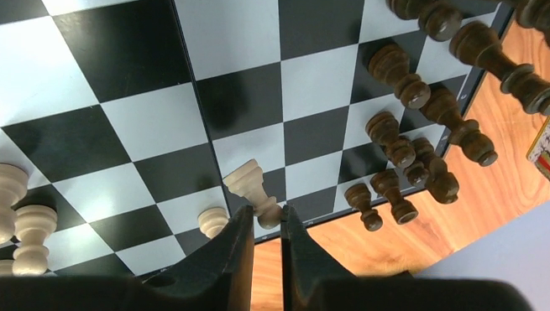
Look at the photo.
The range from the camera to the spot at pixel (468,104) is 7.5 in.
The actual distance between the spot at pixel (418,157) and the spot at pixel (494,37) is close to 2.9 in.
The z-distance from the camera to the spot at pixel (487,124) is 9.8 in.
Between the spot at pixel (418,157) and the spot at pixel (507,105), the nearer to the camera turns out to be the spot at pixel (418,157).
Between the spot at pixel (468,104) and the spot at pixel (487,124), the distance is 2.8 in.
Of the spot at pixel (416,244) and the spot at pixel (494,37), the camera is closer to the spot at pixel (494,37).
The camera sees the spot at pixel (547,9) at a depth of 4.1 in.
